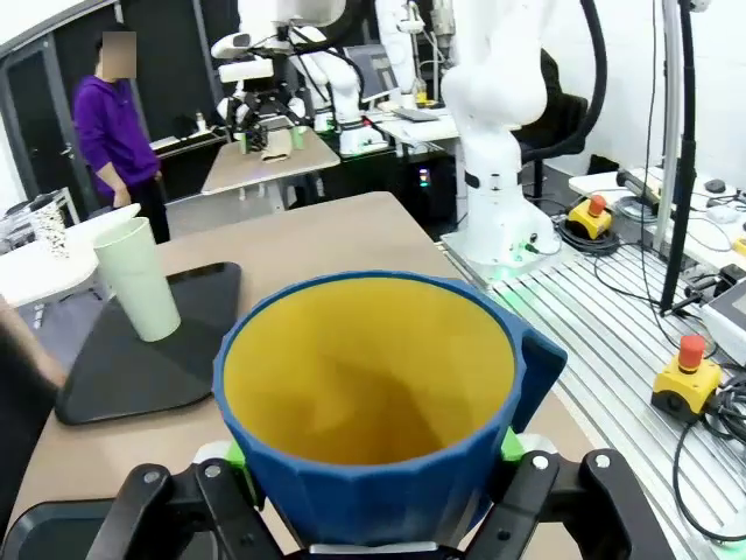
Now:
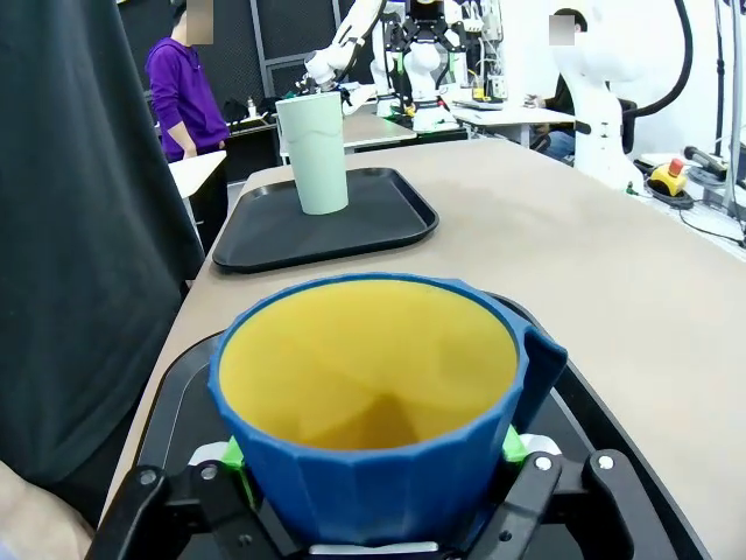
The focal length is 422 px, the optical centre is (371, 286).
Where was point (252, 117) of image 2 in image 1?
[201, 131]
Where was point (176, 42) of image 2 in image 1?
[100, 80]
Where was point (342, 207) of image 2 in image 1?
[174, 328]
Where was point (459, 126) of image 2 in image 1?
[389, 145]
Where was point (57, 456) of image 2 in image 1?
out of view
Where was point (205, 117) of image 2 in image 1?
[134, 153]
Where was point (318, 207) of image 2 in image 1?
[148, 335]
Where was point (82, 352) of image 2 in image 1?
out of view
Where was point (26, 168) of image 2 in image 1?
out of view
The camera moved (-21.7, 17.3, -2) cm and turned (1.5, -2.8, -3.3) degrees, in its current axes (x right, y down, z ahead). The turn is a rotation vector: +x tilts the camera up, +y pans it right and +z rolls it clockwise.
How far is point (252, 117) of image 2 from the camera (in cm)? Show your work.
In image 1: (201, 131)
Lens distortion: too large to triangulate
Estimated depth: about 383.1 cm
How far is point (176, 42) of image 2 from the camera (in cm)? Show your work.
In image 1: (100, 80)
Lens distortion: too large to triangulate
Estimated depth: about 165.7 cm
